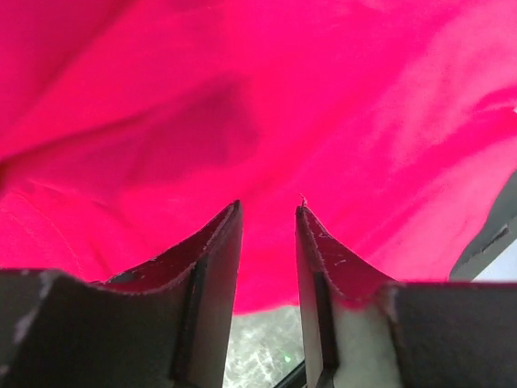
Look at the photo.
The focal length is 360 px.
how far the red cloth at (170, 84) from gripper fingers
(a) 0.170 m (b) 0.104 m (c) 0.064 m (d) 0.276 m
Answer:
c
